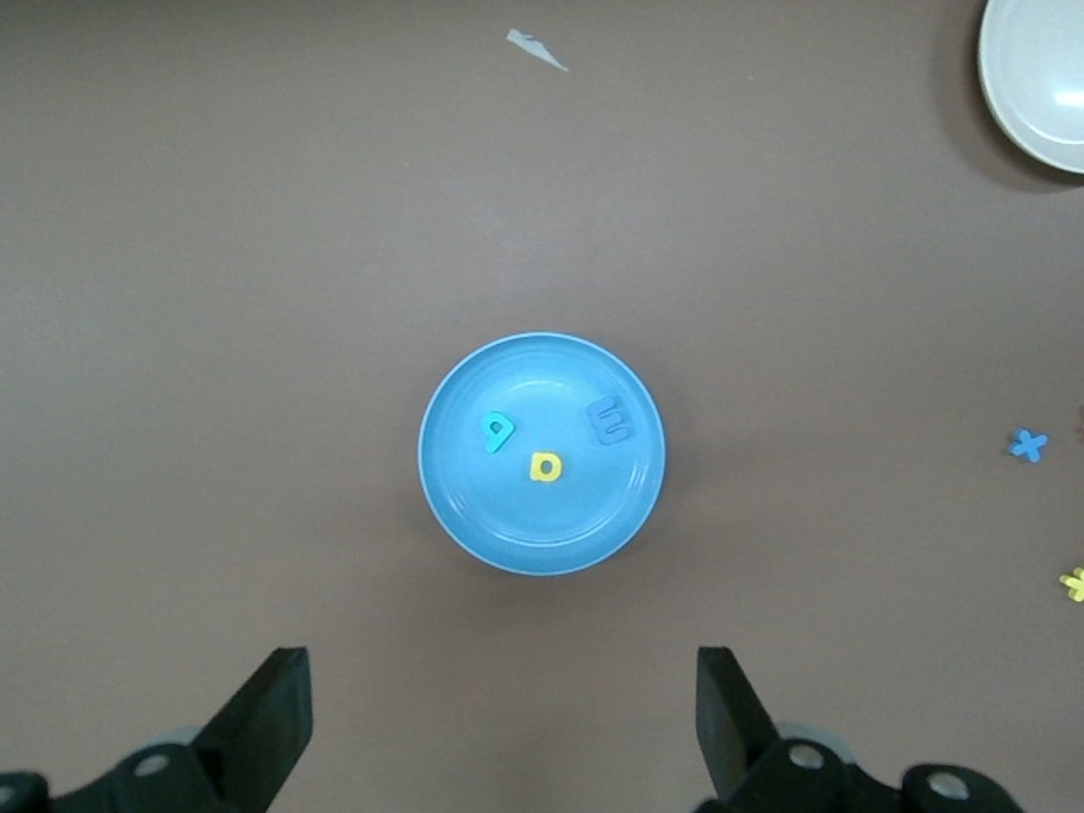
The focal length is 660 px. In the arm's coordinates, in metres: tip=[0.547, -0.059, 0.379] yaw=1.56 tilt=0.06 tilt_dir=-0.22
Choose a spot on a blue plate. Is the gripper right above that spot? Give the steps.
Blue plate: at (539, 441)
Spot straight below the gripper: (540, 424)
Error right in the picture ≈ -0.001 m
Error up in the picture ≈ -0.014 m
Picture right, in the arm's axes = (cos(yaw), sin(yaw)) = (cos(1.56), sin(1.56)) = (0.011, 1.000)
Picture up, in the arm's axes = (-sin(yaw), cos(yaw)) = (-1.000, 0.011)
Move = error right * picture right + error up * picture up = -0.001 * (0.011, 1.000) + (-0.014) * (-1.000, 0.011) = (0.014, -0.001) m
Target = tip + move = (0.547, -0.059) + (0.014, -0.001) = (0.561, -0.060) m
Length of the move = sqrt(0.014^2 + (-0.001)^2) = 0.014 m
Lined up (within 0.02 m)? 0.014 < 0.02, so yes
